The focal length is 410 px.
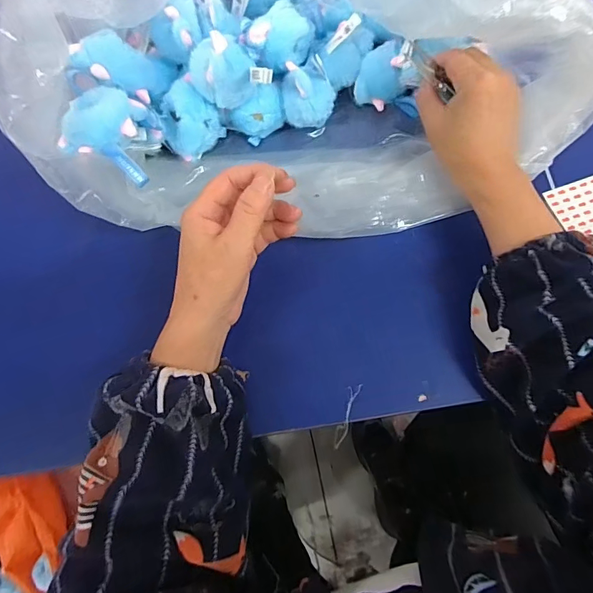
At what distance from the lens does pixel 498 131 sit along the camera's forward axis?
0.320 m

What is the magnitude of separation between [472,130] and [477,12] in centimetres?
7.7

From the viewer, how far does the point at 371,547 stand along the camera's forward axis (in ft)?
2.536

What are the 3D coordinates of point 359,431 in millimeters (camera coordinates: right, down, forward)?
(123, 262, 798)

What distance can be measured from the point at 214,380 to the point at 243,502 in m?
0.103

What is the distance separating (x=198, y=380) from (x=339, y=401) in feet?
0.408

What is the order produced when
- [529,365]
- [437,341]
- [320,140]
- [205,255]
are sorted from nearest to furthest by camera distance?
[205,255] < [529,365] < [437,341] < [320,140]

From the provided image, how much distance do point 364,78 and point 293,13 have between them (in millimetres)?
89

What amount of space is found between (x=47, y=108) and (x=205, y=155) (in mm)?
131

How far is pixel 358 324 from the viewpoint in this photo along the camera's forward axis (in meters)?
0.359

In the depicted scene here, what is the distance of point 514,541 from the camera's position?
1.086ft

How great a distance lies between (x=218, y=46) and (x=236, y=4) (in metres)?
0.072

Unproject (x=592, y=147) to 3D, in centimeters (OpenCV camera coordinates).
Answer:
(31.8, -16.1, 44.2)

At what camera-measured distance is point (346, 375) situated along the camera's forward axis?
0.350m

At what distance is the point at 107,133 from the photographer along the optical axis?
32.2 cm

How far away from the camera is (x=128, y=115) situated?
327mm

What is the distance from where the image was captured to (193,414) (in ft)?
0.871

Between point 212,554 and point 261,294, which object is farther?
point 261,294

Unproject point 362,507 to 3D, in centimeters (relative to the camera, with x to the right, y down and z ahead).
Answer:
(12.9, 40.9, 79.6)

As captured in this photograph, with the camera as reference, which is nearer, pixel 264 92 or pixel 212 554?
pixel 212 554

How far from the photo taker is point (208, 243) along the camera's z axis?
0.275 m

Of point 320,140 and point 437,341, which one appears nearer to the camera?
point 437,341

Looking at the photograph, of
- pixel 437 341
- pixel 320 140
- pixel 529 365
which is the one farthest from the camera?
pixel 320 140
